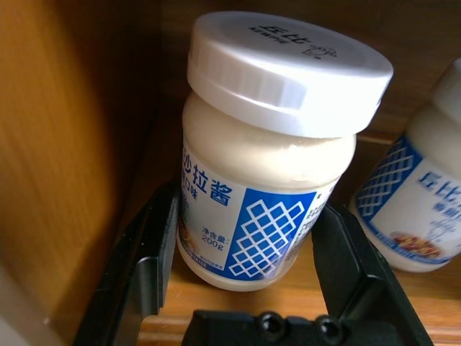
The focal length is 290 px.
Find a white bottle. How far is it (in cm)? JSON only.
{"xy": [287, 89], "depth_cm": 5.7}
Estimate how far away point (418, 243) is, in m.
0.13
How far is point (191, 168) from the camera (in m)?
0.08
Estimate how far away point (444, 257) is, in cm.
12.9
